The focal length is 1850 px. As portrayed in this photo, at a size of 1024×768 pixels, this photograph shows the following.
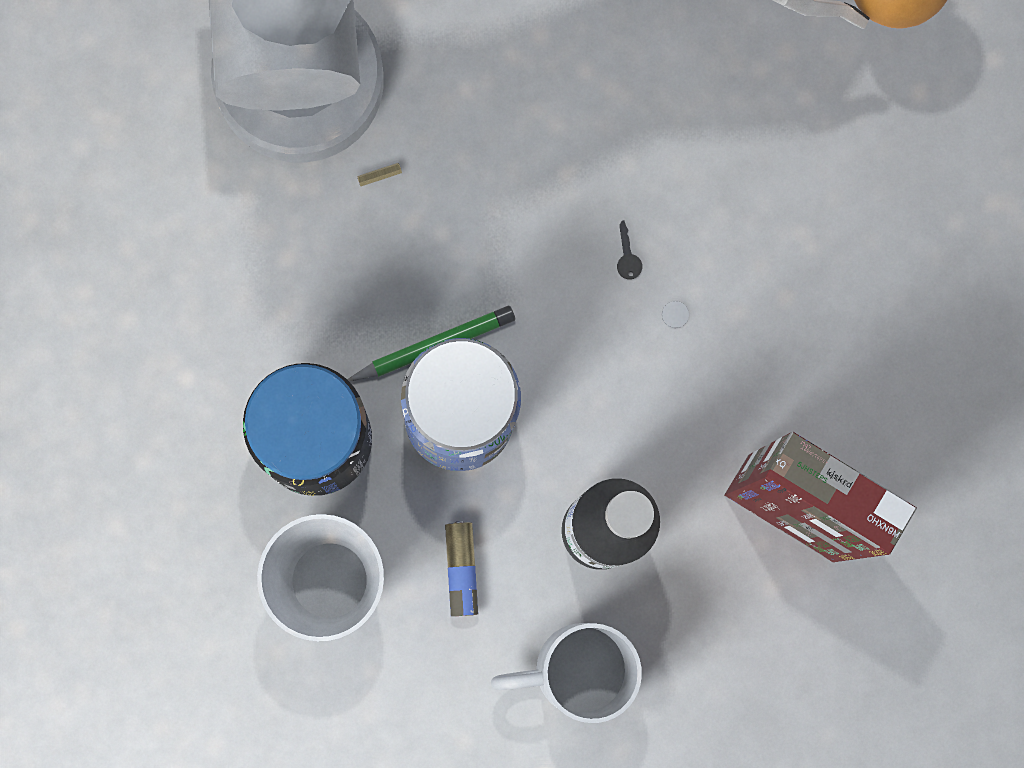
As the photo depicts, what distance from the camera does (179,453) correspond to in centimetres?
142.1

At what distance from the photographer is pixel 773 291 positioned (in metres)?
1.46

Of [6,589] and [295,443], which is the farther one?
[6,589]

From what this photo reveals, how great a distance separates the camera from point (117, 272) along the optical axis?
4.714 ft

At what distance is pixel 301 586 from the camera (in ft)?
4.62

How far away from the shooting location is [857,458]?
144.1 cm

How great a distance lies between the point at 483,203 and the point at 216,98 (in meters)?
0.22

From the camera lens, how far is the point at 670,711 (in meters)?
1.41

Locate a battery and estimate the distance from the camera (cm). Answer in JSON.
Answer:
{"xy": [461, 569], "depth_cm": 139.7}

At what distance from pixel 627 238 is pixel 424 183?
16.5cm

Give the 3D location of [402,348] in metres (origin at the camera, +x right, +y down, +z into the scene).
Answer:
(-0.085, -0.028, 1.438)

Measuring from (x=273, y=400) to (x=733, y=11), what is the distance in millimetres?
499

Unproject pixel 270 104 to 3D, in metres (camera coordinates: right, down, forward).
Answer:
(-0.172, -0.199, 1.323)

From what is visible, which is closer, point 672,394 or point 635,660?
point 635,660

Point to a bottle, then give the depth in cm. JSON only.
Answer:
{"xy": [611, 524], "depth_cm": 119.6}

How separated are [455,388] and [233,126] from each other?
30.0 centimetres

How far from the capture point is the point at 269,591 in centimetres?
132.2

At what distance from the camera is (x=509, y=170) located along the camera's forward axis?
1.46 meters

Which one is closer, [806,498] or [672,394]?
[806,498]
